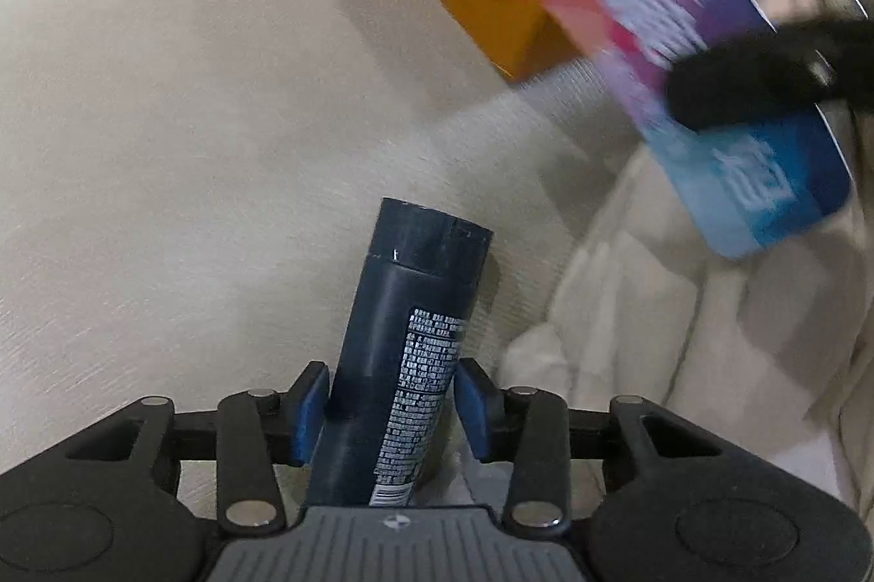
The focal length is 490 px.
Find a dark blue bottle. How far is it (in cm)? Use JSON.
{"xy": [394, 356], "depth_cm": 12.9}
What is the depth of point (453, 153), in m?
0.180
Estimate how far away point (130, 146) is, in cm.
18.1
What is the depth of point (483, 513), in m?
0.062
